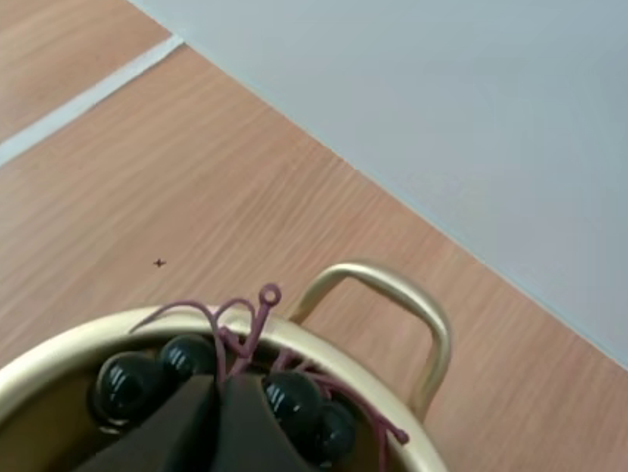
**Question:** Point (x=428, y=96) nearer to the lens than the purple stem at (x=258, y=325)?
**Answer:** No.

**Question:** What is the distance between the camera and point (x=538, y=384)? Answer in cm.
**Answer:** 27.0 cm.

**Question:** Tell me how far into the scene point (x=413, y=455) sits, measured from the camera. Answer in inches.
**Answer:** About 6.6 in from the camera.

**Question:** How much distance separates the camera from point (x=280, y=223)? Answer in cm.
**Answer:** Somewhere near 29.4 cm.

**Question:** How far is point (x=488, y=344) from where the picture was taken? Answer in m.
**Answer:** 0.277 m, roughly.

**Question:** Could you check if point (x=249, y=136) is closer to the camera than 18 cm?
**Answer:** No.

